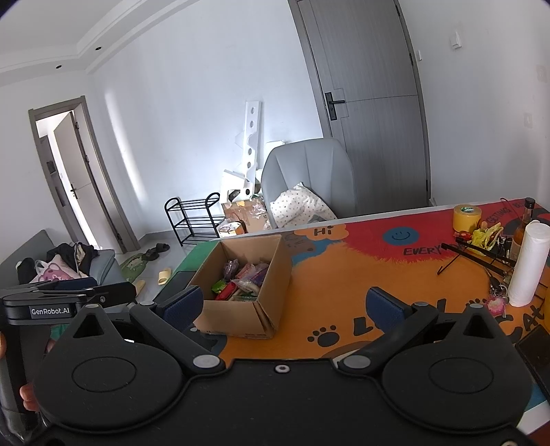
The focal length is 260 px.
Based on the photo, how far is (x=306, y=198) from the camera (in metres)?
1.237

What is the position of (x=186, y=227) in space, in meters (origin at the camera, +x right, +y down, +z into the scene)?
(-1.071, 0.013, 2.749)

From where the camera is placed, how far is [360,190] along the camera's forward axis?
217.2cm

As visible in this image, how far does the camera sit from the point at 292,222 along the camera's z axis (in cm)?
123.6

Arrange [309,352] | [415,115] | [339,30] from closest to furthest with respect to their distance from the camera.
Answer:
1. [309,352]
2. [339,30]
3. [415,115]

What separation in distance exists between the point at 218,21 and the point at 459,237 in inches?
93.58

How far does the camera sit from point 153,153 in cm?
241.3

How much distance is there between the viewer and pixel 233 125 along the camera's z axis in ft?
6.932

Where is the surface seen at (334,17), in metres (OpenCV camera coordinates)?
(0.410, -1.662, 1.500)

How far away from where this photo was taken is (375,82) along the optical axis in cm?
170.8

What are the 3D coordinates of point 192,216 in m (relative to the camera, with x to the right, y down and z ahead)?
(-0.972, -0.110, 2.661)

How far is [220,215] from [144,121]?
4.384 ft

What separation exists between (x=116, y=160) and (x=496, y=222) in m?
3.327

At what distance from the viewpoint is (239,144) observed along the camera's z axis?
218.7 centimetres

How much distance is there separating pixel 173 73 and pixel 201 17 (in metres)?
0.617

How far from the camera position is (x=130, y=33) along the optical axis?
1.693 meters

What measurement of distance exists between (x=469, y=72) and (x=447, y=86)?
1.174ft

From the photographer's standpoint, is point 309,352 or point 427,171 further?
point 427,171

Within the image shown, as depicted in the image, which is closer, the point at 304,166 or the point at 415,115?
the point at 304,166

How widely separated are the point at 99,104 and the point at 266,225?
2497 mm

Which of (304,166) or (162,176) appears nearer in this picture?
(304,166)

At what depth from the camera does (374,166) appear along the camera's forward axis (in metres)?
2.045

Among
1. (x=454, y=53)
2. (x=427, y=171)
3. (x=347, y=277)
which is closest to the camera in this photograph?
(x=347, y=277)
